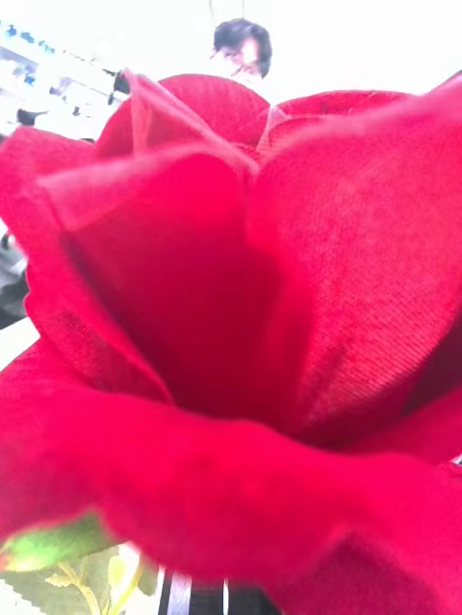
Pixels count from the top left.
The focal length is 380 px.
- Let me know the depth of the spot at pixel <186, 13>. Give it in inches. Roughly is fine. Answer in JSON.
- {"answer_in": 135}
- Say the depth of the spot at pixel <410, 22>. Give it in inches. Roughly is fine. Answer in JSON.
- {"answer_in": 104}
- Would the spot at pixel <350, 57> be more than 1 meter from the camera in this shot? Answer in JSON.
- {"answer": true}
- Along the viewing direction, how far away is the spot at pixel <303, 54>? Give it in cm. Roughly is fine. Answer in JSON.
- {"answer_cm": 340}
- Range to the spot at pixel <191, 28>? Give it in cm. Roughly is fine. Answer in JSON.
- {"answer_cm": 354}
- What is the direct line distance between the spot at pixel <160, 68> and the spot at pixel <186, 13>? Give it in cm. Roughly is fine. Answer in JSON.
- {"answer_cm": 65}
